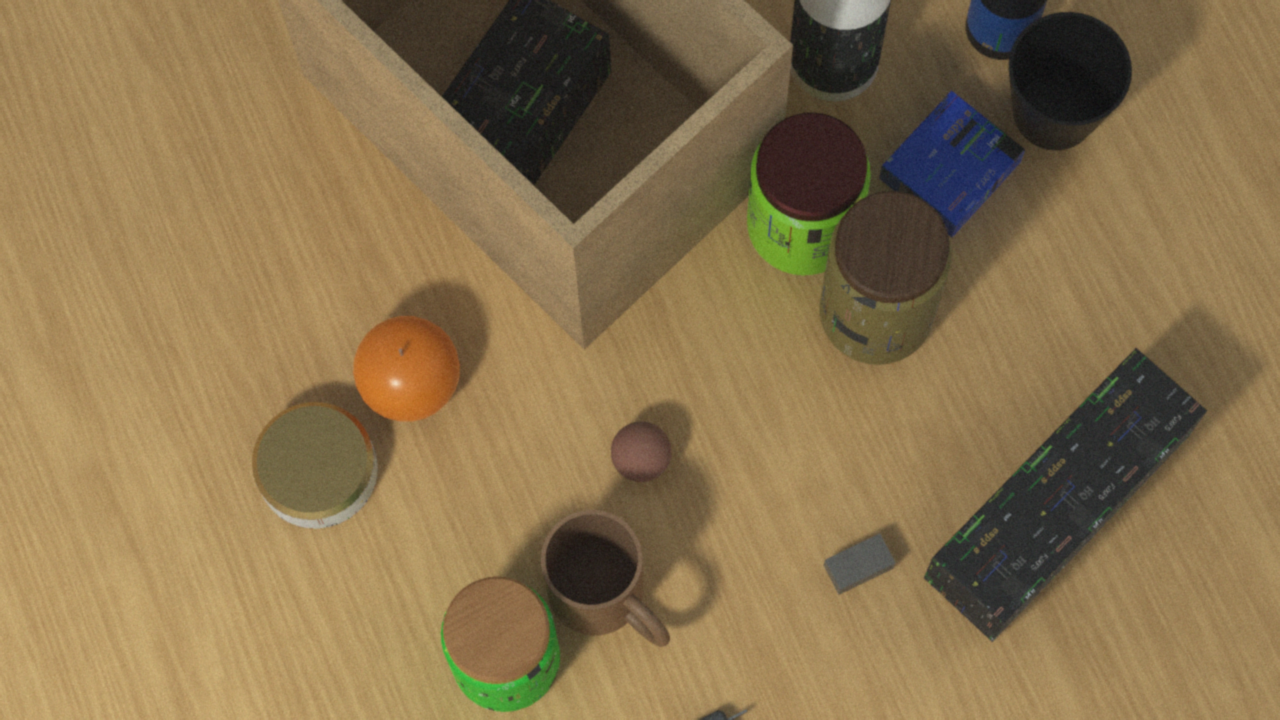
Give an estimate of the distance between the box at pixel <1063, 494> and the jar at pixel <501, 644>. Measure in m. 0.40 m
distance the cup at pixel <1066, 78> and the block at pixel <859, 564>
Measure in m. 0.40 m
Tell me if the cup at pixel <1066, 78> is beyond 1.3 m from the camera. Yes
